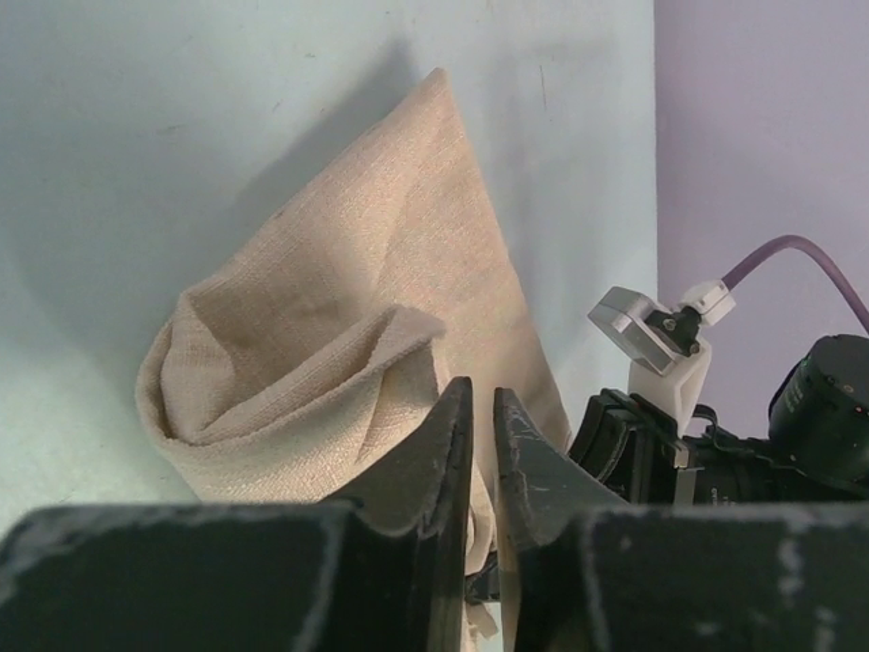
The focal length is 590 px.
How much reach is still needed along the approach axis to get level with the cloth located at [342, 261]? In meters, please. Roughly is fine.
0.06 m.
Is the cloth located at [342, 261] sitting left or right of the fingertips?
Left.
